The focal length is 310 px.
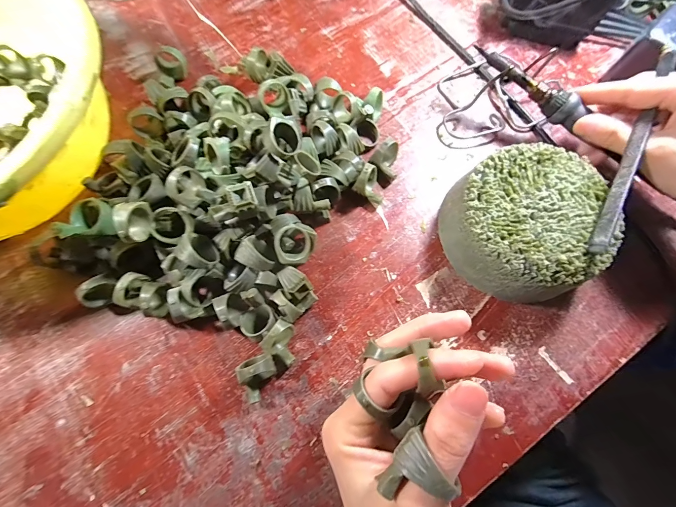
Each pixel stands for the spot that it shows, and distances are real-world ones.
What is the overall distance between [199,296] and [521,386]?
0.232 m

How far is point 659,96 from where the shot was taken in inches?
7.68

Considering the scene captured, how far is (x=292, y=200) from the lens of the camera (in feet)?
0.732

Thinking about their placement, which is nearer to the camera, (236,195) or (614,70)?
(236,195)

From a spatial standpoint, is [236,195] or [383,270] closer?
[236,195]

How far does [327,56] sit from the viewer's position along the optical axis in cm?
28.7

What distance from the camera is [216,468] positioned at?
192mm

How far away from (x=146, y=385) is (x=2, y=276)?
0.133 meters

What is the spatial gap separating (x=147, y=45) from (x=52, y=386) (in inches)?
11.44

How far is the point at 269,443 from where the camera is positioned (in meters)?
0.196

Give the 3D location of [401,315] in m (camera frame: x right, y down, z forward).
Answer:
(0.046, 0.044, 0.222)

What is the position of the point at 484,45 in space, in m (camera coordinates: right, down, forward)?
(0.140, -0.199, 0.297)

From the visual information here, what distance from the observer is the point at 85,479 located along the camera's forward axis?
18.7cm

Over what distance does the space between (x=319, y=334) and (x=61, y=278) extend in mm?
189

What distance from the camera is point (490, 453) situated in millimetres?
197

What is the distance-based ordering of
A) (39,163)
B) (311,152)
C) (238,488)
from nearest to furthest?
(39,163), (238,488), (311,152)

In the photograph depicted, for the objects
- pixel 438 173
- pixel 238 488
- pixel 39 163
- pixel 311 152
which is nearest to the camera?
pixel 39 163

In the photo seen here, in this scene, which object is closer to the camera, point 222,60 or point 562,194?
point 562,194

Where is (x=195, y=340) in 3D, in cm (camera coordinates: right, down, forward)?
(-9.9, 6.0, 21.3)

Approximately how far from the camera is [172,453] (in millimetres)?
193

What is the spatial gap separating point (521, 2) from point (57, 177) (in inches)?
15.67

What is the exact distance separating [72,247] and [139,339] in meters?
0.075

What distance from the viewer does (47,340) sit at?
0.686ft
